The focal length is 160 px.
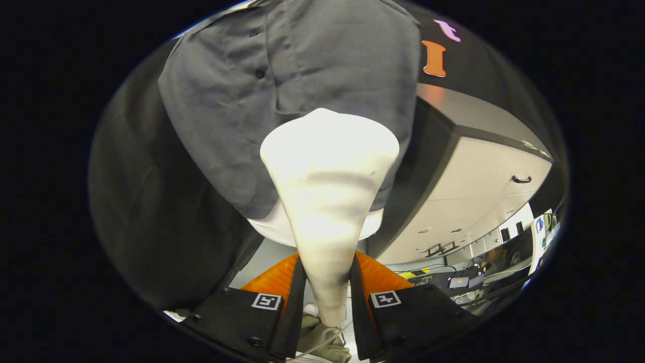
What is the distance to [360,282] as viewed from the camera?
90mm

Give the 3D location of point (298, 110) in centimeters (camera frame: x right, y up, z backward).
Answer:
(-3.7, 11.6, -19.2)

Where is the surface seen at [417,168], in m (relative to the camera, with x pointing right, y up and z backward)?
(0.147, 0.036, -0.238)

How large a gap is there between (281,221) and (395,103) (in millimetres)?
382

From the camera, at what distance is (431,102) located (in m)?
0.17

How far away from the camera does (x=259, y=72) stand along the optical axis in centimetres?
14.6

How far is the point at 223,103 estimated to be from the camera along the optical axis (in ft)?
0.57

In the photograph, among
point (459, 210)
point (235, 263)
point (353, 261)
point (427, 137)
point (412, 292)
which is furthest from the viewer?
point (235, 263)

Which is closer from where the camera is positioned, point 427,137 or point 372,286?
point 372,286

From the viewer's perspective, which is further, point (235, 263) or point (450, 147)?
point (235, 263)

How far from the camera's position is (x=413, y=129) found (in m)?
0.22

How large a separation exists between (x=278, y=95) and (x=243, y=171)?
16.7 centimetres

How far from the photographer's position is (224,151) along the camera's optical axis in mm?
234

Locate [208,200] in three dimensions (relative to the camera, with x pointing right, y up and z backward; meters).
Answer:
(-0.770, -0.091, -0.877)

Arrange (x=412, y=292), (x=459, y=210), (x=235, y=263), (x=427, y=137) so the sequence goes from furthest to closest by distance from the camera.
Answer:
(x=235, y=263)
(x=459, y=210)
(x=427, y=137)
(x=412, y=292)

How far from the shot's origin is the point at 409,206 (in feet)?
0.96

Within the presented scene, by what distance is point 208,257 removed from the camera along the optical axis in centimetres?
78.6

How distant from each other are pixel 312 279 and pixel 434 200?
250 millimetres

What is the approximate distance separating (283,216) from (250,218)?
10.0 centimetres

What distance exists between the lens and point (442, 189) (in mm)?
219

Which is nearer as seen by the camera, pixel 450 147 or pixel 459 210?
pixel 450 147

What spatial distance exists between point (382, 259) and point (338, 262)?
76.4cm

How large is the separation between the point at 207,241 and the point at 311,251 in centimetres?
108.6
